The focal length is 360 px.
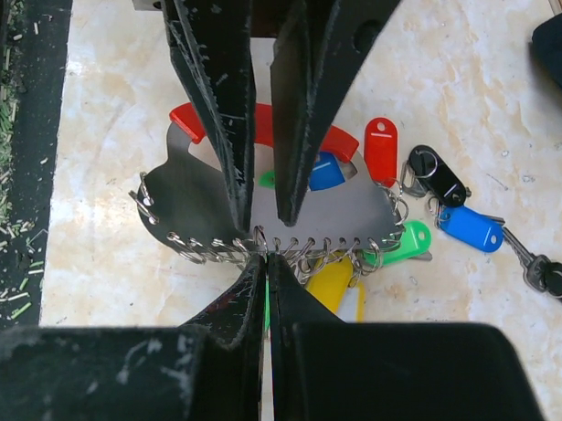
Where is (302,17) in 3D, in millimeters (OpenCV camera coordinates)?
(6, -57, 106)

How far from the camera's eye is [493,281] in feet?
0.796

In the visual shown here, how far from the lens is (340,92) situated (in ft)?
0.357

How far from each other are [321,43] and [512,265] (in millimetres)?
228

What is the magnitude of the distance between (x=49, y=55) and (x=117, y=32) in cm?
4.7

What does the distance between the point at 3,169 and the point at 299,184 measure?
7.46 inches

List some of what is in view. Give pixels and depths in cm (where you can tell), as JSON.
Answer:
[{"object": "keyring", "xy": [192, 207]}, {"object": "keys", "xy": [381, 151], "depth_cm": 23.2}]

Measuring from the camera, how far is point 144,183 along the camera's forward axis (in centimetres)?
14.8

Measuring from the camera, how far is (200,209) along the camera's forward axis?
0.508 feet

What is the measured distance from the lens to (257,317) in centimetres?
9.3

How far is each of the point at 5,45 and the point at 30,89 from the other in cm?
3.0

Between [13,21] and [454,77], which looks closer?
[13,21]

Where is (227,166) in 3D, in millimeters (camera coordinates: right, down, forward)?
(-19, -15, 124)

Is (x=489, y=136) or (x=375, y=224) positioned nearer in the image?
(x=375, y=224)

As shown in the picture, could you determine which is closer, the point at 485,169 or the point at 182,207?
the point at 182,207

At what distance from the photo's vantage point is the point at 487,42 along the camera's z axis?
0.261 meters

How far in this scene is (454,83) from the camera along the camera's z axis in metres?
0.253

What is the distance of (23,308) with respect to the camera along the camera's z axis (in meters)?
0.204
